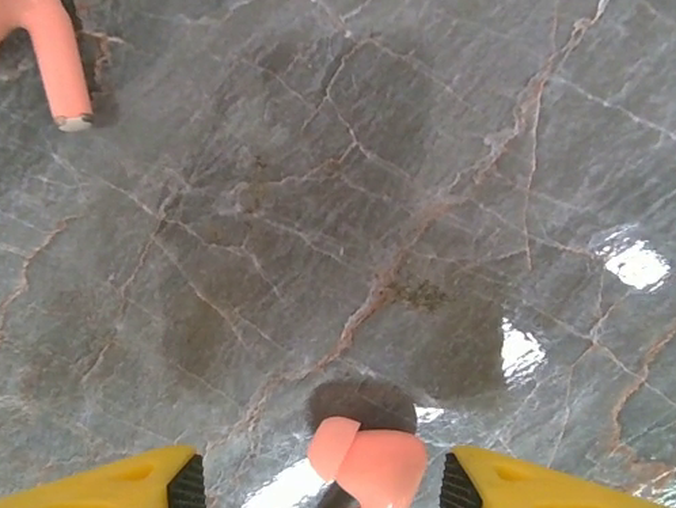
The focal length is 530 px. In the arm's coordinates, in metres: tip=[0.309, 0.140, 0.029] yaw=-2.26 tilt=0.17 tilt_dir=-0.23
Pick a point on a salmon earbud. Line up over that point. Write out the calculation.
Salmon earbud: pixel (363, 473)
Where the gripper would land: (328, 429)
Error right in the image ≈ 0.007 m
Error up in the image ≈ -0.006 m
Image right, in the arm's axes = (cos(yaw), sin(yaw)) = (cos(-2.26), sin(-2.26)) = (-0.636, -0.772)
Image up, in the arm's axes = (-sin(yaw), cos(yaw)) = (0.772, -0.636)
Move = error right × image right + error up × image up = 0.007 × (-0.636, -0.772) + (-0.006) × (0.772, -0.636) = (-0.009, -0.002) m
New position = tip + move = (0.309, 0.140) + (-0.009, -0.002) = (0.300, 0.138) m
Length of the move = √((-0.009)² + (-0.002)²) = 0.009 m
Lined up before moving (within 0.02 m)? 0.009 < 0.02, so yes
